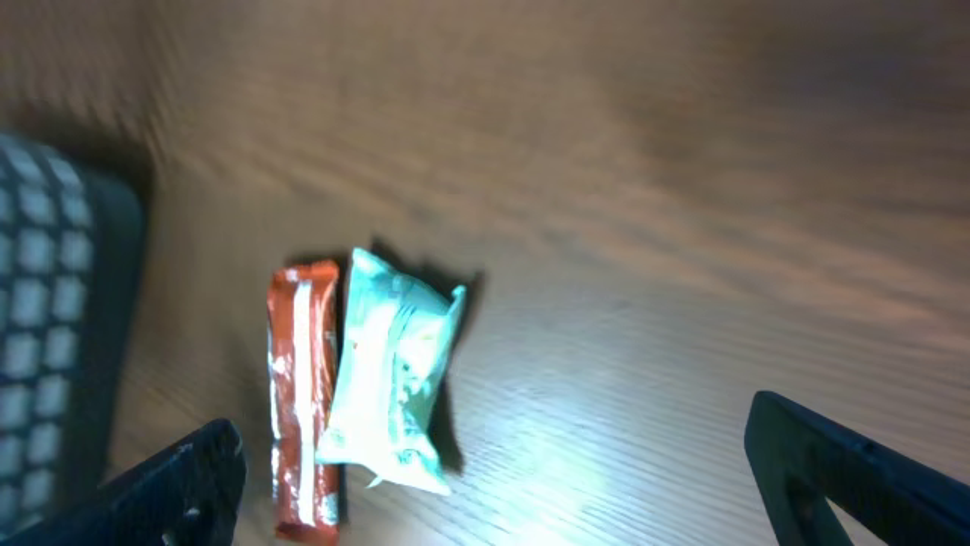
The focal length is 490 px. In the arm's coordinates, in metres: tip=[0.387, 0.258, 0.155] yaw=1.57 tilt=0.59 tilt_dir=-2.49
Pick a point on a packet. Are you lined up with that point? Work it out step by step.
Packet: at (402, 319)
Spot straight below the gripper: (604, 351)
Offset right in the image ≈ -0.095 m
Offset up in the image ≈ 0.016 m
Image right, in the arm's axes = (cos(yaw), sin(yaw)) = (cos(1.57), sin(1.57)) = (0.001, 1.000)
Image up, in the arm's axes = (-sin(yaw), cos(yaw)) = (-1.000, 0.001)
Move = offset right × image right + offset up × image up = -0.095 × (0.001, 1.000) + 0.016 × (-1.000, 0.001) = (-0.016, -0.095) m
Goal = tip + move = (0.387, 0.258) + (-0.016, -0.095) = (0.371, 0.163) m
Distance to move = √((-0.016)² + (-0.095)²) = 0.096 m
Lined up (within 0.02 m)? 0.096 ≥ 0.02, so no
